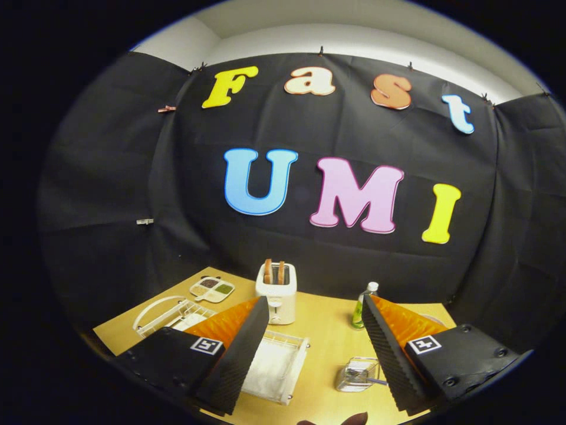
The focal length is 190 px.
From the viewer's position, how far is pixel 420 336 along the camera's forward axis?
59 mm

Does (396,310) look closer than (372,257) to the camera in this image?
Yes

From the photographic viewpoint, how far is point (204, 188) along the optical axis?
2.881ft

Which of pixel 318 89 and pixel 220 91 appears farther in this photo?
pixel 220 91

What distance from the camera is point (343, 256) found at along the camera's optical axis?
29.73 inches

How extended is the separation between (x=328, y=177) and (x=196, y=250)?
0.782 metres

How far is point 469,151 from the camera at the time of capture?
0.540 meters

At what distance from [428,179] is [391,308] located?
2.586 feet

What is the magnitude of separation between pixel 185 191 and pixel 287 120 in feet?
2.078

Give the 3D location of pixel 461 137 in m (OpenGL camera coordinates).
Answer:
(0.800, 0.429, -0.542)

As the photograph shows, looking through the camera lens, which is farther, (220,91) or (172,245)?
(172,245)

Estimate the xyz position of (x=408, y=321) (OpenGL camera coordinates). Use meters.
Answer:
(0.070, -0.074, -0.077)

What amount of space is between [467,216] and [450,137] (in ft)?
1.448

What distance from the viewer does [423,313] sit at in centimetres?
50.4

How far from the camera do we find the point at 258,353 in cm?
37.6

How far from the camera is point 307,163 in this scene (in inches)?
29.62

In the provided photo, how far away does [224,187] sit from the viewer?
2.786 ft

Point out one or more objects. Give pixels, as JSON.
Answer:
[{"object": "bottle", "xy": [359, 307]}]
